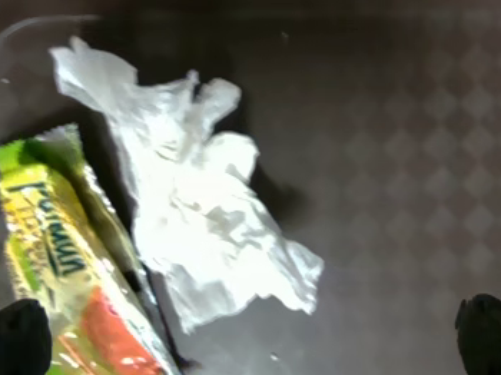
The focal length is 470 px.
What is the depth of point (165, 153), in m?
0.171
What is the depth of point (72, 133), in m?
0.172
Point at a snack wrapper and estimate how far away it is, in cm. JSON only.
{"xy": [112, 372], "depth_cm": 19.0}
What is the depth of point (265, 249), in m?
0.171
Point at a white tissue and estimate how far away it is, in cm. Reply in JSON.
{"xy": [211, 242], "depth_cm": 17.6}
